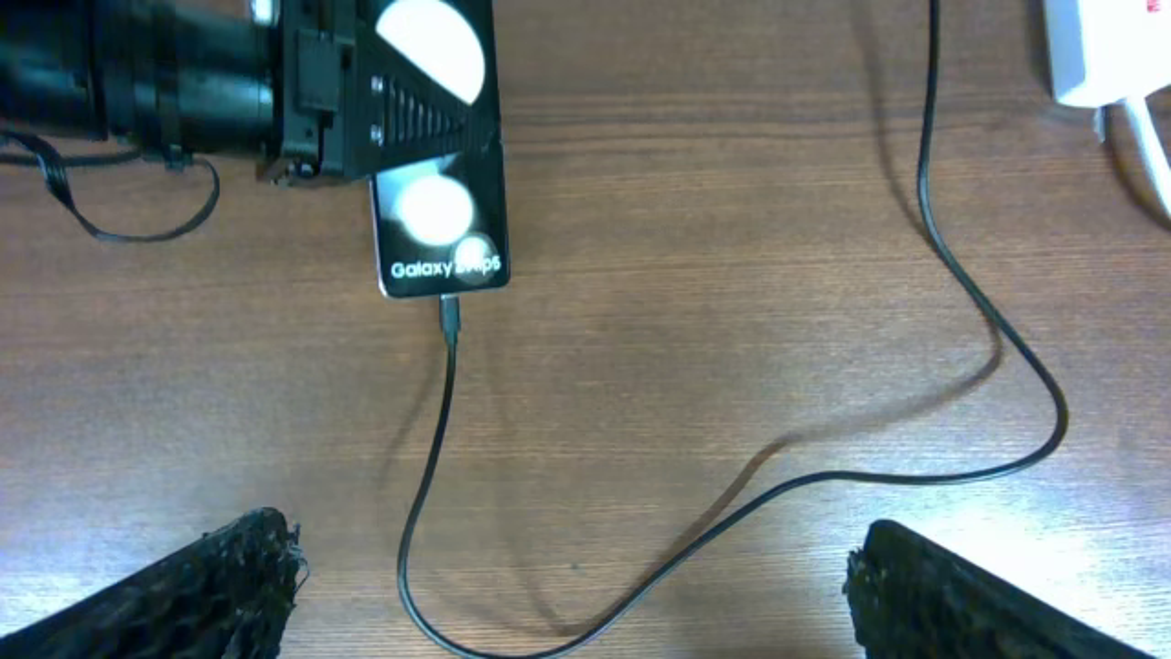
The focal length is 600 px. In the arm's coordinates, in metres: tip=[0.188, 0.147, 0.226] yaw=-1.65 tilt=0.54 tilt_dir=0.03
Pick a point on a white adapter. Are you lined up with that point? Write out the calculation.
White adapter: at (1107, 33)
Where the gripper would land: (610, 438)
Offset right in the picture ~ 0.263 m
Offset up in the picture ~ 0.214 m
Picture right, in the arm's axes = (cos(yaw), sin(yaw)) = (cos(-1.65), sin(-1.65)) = (-0.079, -0.997)
Picture up, in the arm's axes = (-sin(yaw), cos(yaw)) = (0.997, -0.079)
Move = offset right * picture right + offset up * picture up = 0.263 * (-0.079, -0.997) + 0.214 * (0.997, -0.079) = (0.193, -0.279) m
Target = tip + move = (0.188, 0.147) + (0.193, -0.279) = (0.381, -0.132) m
Length of the move = sqrt(0.193**2 + (-0.279)**2) = 0.339 m
Lined up (within 0.02 m)? 0.339 >= 0.02, so no
